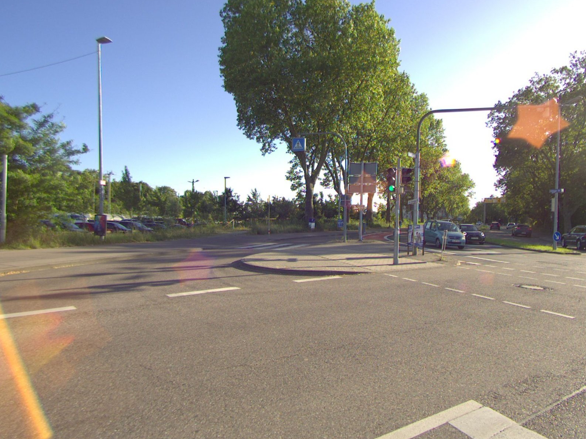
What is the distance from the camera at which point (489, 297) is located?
23.3ft

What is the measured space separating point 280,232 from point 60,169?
15.0m

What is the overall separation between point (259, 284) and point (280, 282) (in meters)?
0.58

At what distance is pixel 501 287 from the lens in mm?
8225

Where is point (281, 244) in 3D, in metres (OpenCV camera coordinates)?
(-0.57, 1.23, 18.84)

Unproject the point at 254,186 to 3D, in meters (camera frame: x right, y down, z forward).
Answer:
(-5.29, -4.37, 50.30)

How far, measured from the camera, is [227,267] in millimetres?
10400

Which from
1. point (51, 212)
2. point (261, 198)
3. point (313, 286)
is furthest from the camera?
point (261, 198)

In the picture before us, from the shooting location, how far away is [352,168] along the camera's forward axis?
22.7 metres

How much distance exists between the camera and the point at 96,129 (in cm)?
1631

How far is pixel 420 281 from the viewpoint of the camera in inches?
348

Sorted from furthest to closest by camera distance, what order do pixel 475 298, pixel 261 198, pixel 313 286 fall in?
1. pixel 261 198
2. pixel 313 286
3. pixel 475 298

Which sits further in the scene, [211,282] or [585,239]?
[585,239]

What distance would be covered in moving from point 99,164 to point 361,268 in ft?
42.3

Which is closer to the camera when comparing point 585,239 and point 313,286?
point 313,286

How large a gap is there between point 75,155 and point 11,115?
3088mm

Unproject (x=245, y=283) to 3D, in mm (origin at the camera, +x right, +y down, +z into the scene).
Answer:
(-1048, 1360, 8020)

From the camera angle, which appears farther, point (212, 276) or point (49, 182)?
point (49, 182)

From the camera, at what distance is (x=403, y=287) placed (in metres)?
8.00

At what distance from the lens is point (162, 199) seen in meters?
36.6

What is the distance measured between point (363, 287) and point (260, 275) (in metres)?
2.67

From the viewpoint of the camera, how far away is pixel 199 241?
1902 centimetres

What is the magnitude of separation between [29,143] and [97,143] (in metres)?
3.62
